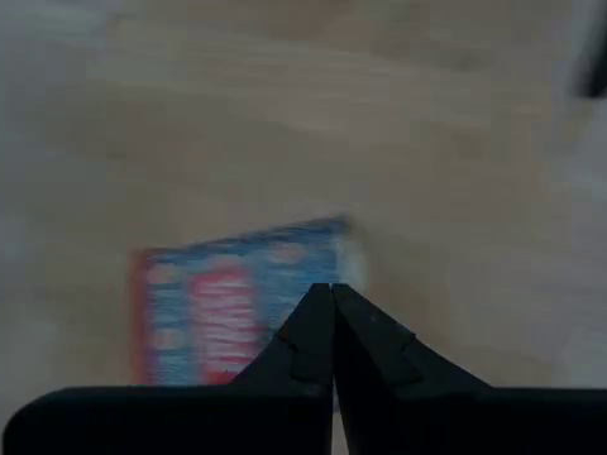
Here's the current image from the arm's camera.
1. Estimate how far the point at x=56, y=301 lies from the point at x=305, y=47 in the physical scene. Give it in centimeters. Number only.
18.2
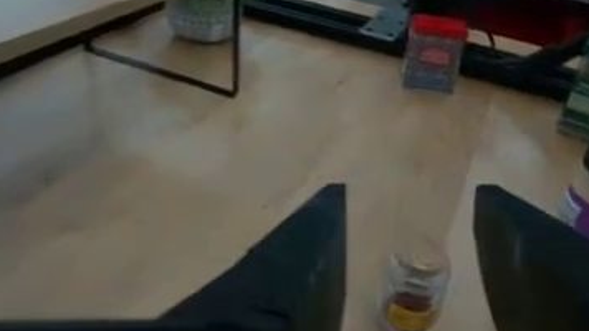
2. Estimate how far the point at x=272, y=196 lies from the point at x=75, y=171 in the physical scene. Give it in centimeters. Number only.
16.3
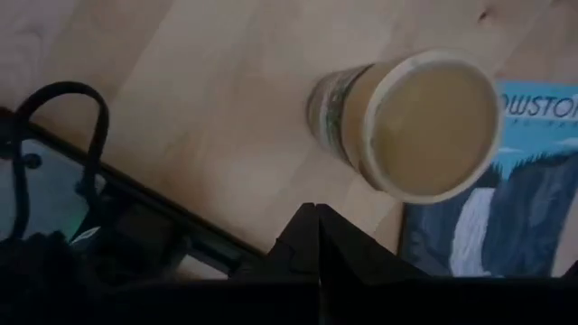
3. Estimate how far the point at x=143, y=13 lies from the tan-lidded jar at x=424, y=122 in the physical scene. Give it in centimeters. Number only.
17.5
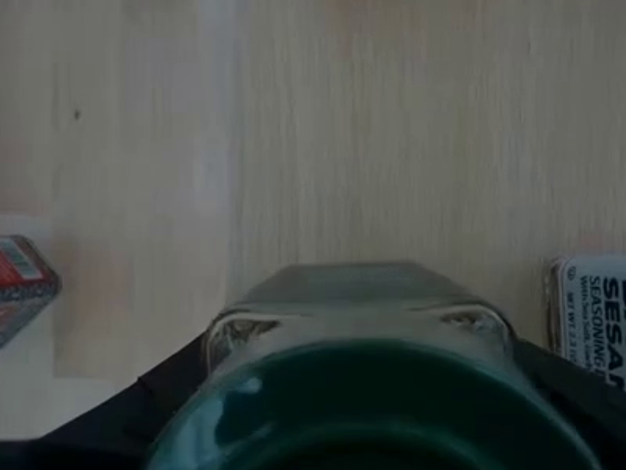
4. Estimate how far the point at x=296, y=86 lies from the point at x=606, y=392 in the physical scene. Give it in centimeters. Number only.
11.7
